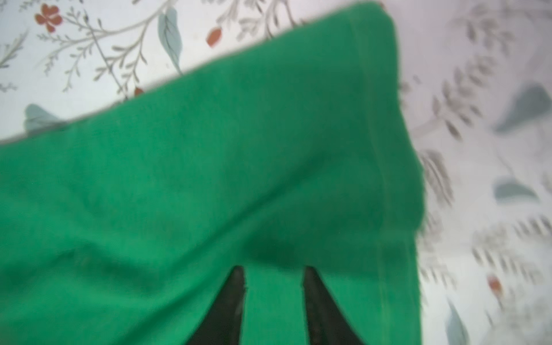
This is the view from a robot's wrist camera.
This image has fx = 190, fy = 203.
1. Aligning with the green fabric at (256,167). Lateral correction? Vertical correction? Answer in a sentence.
Correction is 0.3 inches left and 1.6 inches up.
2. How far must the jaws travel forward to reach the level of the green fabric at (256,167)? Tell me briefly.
1.2 inches along the approach axis.
